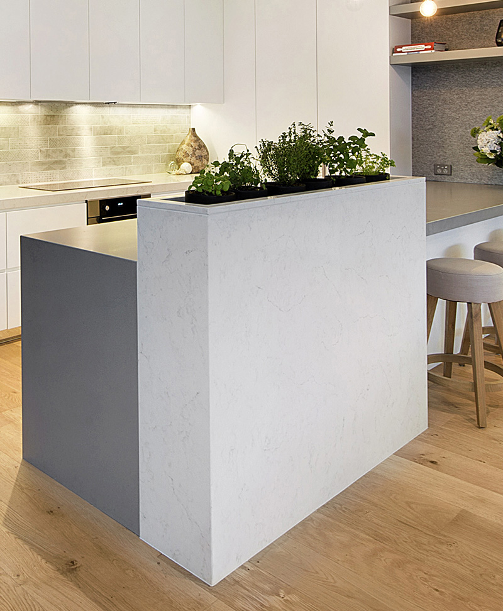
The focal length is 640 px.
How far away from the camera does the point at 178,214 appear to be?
1686 mm

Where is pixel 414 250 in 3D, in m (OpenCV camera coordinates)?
(0.64, -0.22, 2.51)

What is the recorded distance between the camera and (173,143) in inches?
219

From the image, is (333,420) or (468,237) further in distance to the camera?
(468,237)

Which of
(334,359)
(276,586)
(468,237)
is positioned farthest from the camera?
(468,237)

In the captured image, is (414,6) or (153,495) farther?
(414,6)

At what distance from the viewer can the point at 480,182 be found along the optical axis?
431 centimetres

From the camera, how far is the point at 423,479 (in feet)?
7.73

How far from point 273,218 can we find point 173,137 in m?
3.99

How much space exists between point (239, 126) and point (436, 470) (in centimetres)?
361

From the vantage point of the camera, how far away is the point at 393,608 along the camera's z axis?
1698mm

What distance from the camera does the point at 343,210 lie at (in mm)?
2092

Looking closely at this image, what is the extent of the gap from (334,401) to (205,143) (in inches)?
153

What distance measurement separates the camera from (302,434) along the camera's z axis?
2055mm

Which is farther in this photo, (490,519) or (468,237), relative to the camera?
(468,237)

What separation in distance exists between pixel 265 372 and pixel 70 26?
3.34 metres

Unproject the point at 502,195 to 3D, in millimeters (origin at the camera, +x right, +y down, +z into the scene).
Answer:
(1420, -626, 3637)

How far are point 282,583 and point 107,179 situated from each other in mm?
3842

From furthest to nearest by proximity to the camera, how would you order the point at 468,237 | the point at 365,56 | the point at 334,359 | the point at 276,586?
the point at 365,56 > the point at 468,237 > the point at 334,359 > the point at 276,586

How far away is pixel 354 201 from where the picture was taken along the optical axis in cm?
214

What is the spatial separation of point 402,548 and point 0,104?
3.82 m

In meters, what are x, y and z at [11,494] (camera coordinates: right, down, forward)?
(-0.85, 0.67, 2.27)

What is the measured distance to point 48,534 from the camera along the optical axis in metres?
2.03
